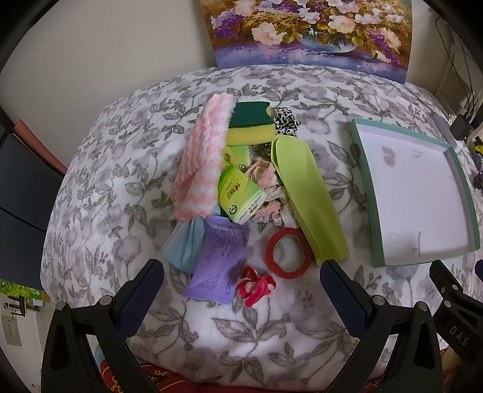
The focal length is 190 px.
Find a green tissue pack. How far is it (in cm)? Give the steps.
Location: (240, 193)
Edge pixels: (223, 210), (250, 180)
Apparent size = √((250 − 223)² + (210 − 180)²) = 40 px
Physical size ≈ 4.7 cm
Depth = focal length × physical size / apparent size = 190 × 4.7 / 40 = 22.3 cm
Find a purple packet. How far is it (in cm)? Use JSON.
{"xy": [220, 263], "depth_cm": 18.0}
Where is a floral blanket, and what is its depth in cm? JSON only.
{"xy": [121, 187], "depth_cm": 30.1}
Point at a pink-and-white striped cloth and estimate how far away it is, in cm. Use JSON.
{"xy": [202, 160], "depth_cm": 17.9}
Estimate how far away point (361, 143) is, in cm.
21.3
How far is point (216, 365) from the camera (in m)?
0.165
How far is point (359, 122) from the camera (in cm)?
23.8
